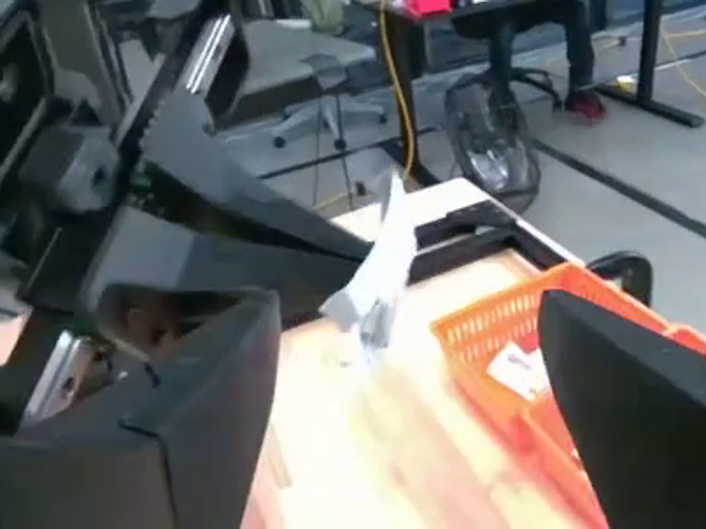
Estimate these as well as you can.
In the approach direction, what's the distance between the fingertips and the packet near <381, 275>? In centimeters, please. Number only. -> 2.1
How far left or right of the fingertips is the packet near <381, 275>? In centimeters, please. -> 0.7 to the left
